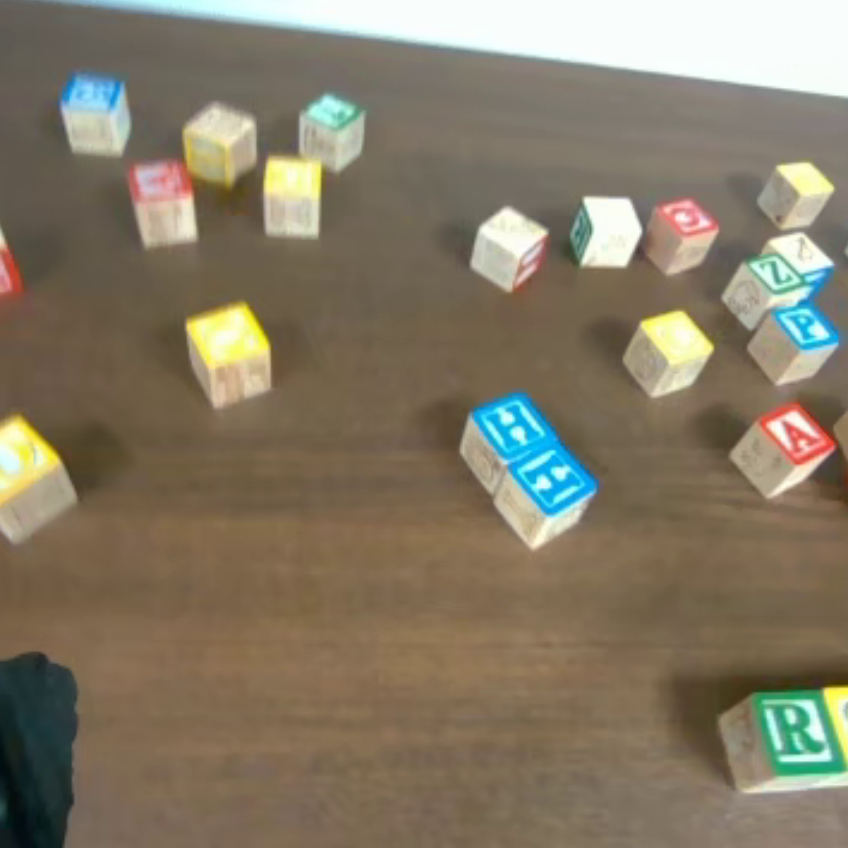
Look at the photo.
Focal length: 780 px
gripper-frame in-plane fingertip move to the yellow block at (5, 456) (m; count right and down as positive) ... (-0.18, 0.08)
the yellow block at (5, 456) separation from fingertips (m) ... 0.28
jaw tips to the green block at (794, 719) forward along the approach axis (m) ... 0.14
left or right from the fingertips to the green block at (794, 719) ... right
